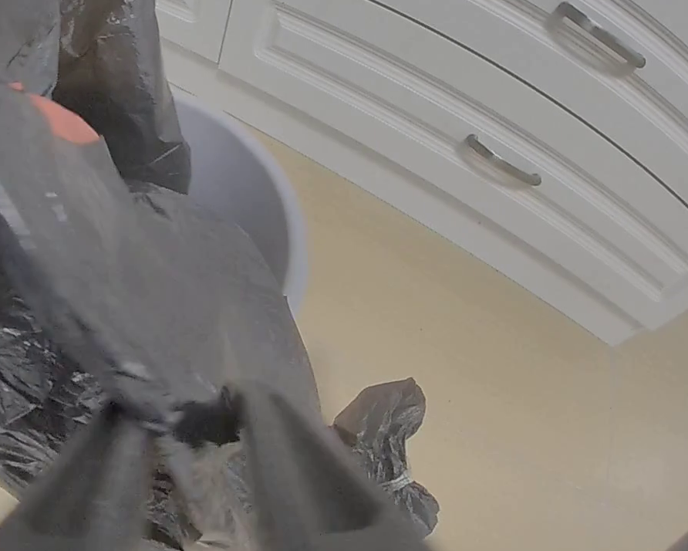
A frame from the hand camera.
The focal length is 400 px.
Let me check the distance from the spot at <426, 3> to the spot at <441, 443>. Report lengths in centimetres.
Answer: approx. 47.8 cm
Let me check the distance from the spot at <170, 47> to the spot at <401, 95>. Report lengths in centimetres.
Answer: approx. 35.3 cm
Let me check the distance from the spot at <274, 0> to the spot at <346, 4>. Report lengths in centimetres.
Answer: approx. 9.3 cm
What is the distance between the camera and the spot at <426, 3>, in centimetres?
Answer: approx. 38.1 cm
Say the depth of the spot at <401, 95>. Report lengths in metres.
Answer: approx. 0.474 m
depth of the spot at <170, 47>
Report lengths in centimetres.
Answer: approx. 49.8 cm
